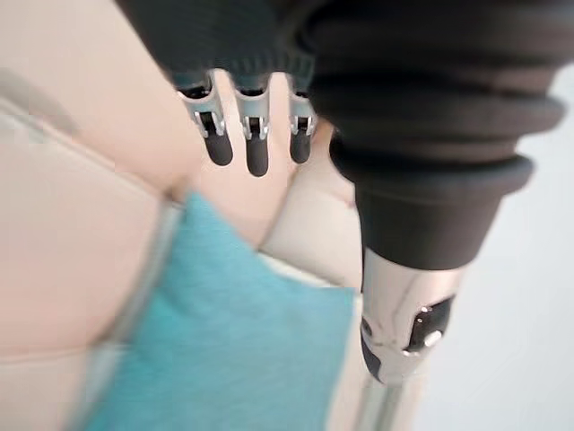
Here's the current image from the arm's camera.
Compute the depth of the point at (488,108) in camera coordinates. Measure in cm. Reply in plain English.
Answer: The range from the camera to the point at (488,108) is 5.3 cm.
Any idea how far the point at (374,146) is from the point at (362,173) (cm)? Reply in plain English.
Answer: A straight line from the point at (374,146) to the point at (362,173) would be 0.8 cm long.
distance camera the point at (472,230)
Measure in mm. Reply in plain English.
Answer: The point at (472,230) appears at a camera distance of 78 mm.
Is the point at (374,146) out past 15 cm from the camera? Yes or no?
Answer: no
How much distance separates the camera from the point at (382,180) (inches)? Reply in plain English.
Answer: The depth of the point at (382,180) is 2.8 in.
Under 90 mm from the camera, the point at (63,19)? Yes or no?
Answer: no
